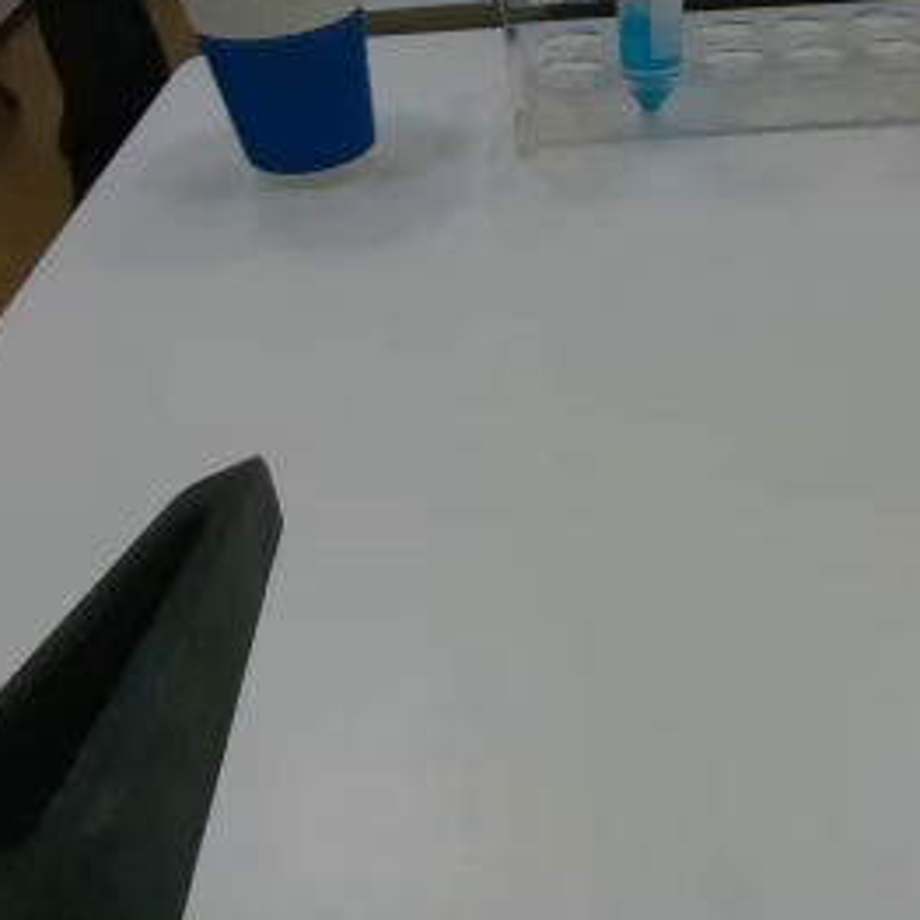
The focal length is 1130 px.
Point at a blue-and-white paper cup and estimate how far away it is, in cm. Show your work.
Location: (257, 47)
Opposite edges: (206, 59), (366, 42)
Apparent span = √((366 - 206)² + (59 - 42)²) = 161 px
Physical span ≈ 6.6 cm
Depth = focal length × physical span / apparent span = 1130 × 6.6 / 161 = 46.3 cm
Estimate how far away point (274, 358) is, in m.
0.405
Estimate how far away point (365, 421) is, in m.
0.375
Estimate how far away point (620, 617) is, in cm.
30.5
